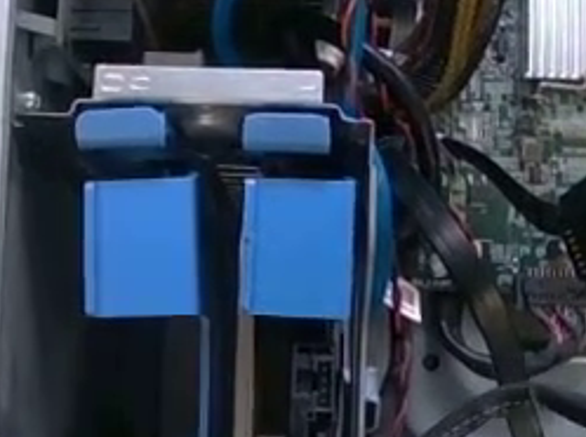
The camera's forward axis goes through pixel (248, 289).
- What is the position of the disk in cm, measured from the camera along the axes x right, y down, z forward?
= (1.0, -0.7, 17.4)
